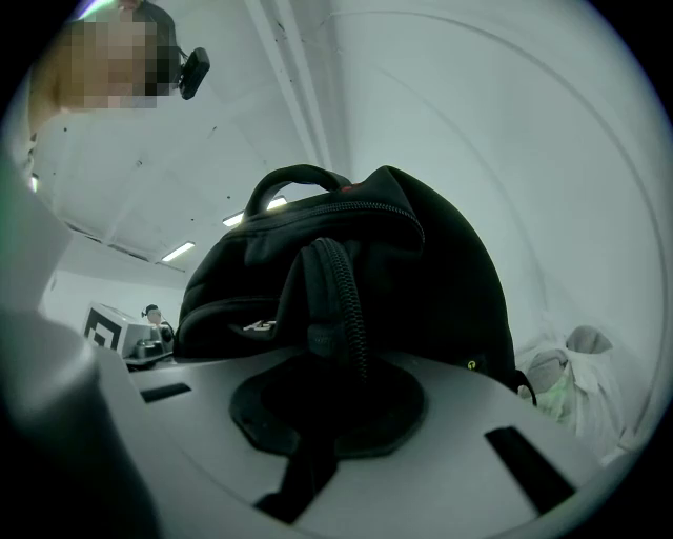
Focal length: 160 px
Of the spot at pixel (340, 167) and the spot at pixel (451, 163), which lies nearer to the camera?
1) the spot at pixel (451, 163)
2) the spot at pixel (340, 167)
1
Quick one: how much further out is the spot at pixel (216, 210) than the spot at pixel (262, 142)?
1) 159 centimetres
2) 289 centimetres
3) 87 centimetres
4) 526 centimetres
3
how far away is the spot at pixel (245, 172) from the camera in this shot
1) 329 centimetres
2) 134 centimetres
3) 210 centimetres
3
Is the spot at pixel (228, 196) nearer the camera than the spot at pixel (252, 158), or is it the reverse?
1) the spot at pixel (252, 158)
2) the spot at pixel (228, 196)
1
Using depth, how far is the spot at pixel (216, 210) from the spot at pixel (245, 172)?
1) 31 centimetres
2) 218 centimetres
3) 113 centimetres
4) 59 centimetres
3
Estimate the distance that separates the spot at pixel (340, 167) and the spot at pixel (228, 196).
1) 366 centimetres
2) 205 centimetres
2
